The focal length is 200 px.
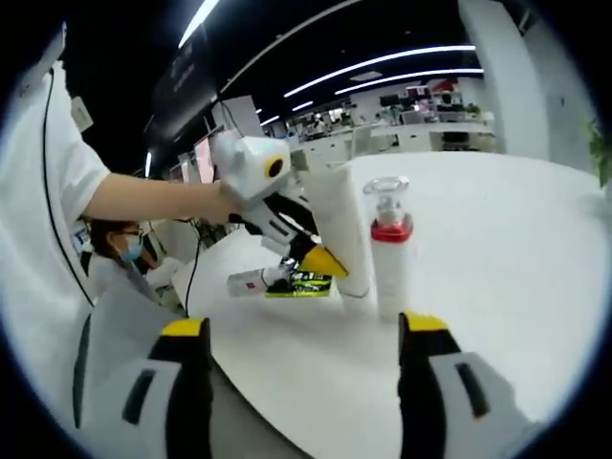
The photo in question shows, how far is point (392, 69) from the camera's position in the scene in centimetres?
355.7

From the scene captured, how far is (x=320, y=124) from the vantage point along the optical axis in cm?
478.8

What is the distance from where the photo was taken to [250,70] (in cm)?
312.1

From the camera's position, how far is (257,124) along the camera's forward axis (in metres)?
4.410

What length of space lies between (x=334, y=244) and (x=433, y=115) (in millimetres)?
4233

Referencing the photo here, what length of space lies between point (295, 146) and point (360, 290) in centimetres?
356.7

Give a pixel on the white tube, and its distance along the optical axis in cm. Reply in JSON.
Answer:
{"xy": [339, 229], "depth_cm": 19.2}

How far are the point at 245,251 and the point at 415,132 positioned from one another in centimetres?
220.8

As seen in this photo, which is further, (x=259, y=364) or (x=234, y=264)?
(x=234, y=264)

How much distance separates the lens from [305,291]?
12.18 inches

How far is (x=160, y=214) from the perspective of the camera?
0.237 meters

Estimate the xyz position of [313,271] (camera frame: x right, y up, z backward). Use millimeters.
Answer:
(10, -47, -216)

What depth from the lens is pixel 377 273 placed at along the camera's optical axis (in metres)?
0.195

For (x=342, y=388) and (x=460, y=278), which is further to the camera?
(x=460, y=278)

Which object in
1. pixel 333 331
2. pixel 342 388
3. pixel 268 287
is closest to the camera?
pixel 342 388

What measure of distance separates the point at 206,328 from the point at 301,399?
0.497ft

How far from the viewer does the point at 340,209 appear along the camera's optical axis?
0.181 metres

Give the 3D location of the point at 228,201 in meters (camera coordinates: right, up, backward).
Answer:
(-0.093, 0.033, -0.232)
